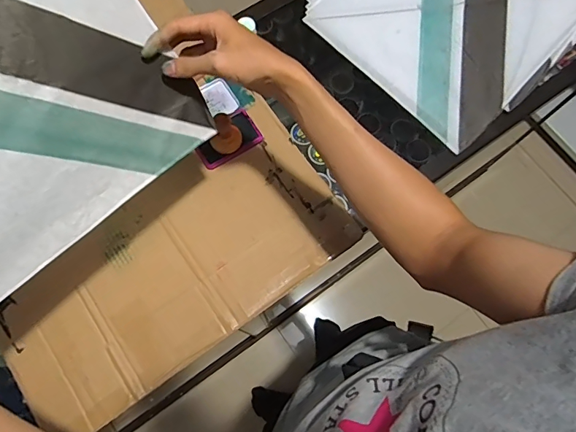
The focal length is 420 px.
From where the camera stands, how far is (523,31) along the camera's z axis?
652mm

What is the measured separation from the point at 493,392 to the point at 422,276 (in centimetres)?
19.1

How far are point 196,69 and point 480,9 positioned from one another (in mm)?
503

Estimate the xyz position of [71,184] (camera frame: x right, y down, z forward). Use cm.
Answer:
(-21.7, -3.2, 42.3)

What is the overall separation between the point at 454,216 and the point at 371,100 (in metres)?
0.595

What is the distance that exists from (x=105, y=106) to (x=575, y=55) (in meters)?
1.060

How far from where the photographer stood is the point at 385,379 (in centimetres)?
38.4

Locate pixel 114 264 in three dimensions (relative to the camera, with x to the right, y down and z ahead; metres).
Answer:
(-0.253, 0.071, 0.615)

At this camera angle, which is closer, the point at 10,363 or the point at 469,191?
the point at 10,363

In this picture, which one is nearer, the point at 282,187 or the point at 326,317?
the point at 282,187

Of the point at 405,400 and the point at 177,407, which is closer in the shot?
the point at 405,400

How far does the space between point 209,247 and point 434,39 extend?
499mm

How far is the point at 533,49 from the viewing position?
65.0 centimetres

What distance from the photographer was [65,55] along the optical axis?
395 mm

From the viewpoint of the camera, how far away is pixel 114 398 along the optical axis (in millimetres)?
564

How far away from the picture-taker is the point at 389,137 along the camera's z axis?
37.67 inches

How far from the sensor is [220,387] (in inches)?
55.10

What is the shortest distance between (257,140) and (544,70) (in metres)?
0.467

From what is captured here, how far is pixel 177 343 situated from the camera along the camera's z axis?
1.924 feet

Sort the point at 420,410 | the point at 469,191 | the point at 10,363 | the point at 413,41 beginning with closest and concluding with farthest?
the point at 420,410 → the point at 10,363 → the point at 413,41 → the point at 469,191

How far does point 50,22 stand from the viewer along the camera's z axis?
1.252 feet

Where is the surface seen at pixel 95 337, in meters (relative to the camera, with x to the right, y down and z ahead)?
(-0.267, 0.169, 0.586)

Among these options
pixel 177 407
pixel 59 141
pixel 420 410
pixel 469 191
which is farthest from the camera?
pixel 469 191
